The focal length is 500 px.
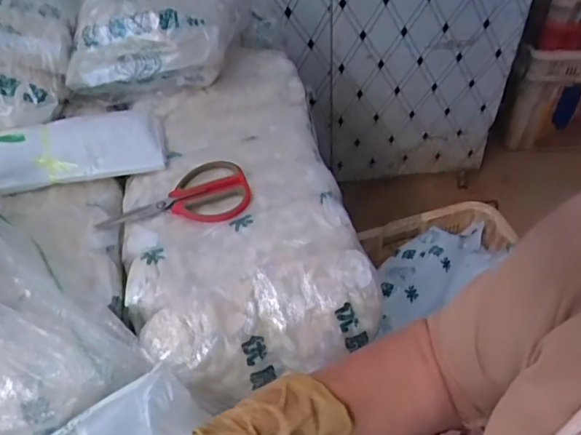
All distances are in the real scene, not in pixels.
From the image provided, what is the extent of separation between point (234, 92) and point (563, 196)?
58.80 inches

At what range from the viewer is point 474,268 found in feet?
3.331

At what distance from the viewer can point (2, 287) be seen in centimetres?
46.0

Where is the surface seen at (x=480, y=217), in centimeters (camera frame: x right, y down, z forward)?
(44.8, -0.1, 118.3)

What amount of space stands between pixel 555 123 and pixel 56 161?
1.524 m

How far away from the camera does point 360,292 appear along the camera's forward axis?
53.8cm

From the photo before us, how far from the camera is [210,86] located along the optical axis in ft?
2.387

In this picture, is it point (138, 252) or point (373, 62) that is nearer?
point (138, 252)

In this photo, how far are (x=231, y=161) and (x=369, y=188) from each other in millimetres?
1087

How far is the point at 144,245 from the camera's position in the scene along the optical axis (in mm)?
582

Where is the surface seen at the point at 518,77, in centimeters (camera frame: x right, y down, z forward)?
(66.4, -40.9, 146.6)

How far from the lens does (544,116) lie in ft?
5.198

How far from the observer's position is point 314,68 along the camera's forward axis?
1392 millimetres

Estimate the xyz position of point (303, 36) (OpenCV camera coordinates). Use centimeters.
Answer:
(3.4, -48.0, 133.0)

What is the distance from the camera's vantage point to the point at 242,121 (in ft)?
2.322

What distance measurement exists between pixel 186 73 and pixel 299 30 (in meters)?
0.696

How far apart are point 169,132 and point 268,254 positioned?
249mm

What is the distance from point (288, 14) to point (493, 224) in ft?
2.367

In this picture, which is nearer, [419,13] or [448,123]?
[419,13]

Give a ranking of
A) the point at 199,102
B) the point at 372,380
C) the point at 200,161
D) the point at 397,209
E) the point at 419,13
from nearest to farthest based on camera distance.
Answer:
the point at 372,380
the point at 200,161
the point at 199,102
the point at 419,13
the point at 397,209

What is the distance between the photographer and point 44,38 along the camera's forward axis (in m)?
0.665

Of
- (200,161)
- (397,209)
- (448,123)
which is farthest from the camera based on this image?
(397,209)

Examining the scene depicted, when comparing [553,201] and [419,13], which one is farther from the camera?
[553,201]
